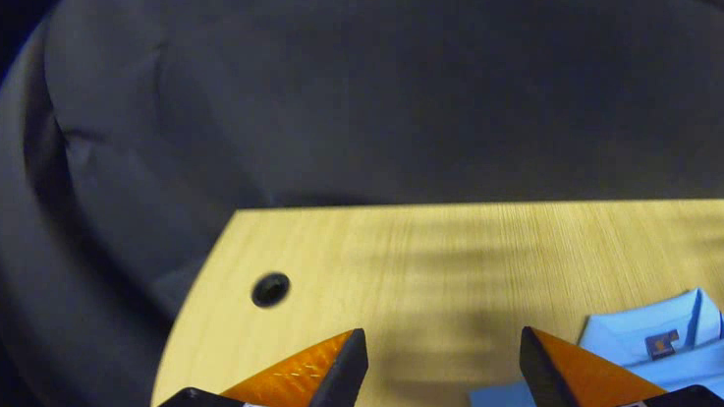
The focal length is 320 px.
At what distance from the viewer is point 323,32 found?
25.4 centimetres

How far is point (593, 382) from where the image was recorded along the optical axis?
0.066 m

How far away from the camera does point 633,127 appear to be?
24.5 centimetres

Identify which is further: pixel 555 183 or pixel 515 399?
pixel 555 183

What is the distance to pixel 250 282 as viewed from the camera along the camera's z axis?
1.269ft

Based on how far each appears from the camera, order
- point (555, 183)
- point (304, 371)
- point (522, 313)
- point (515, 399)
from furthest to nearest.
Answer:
point (555, 183) → point (522, 313) → point (515, 399) → point (304, 371)

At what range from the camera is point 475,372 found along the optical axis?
228mm

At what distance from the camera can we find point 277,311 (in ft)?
1.119

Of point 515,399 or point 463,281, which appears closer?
point 515,399

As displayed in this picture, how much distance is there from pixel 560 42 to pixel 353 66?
0.196 meters

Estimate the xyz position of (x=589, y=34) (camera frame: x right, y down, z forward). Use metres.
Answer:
(0.193, -0.185, 0.193)

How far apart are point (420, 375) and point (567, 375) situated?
0.655 ft

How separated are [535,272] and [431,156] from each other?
0.184 m

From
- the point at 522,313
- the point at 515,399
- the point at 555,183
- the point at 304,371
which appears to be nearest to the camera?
the point at 304,371

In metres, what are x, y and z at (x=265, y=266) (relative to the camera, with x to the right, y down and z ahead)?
(-0.133, 0.093, 0.402)

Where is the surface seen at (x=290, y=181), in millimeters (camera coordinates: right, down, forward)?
(-99, -34, 420)

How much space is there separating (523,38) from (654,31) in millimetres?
136

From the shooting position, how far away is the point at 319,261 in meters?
0.386

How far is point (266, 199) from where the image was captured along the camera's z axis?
1.497 feet

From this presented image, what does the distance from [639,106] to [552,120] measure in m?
0.107

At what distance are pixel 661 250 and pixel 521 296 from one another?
0.670 ft

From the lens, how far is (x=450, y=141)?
1.024 ft

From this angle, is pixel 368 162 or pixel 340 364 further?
pixel 368 162
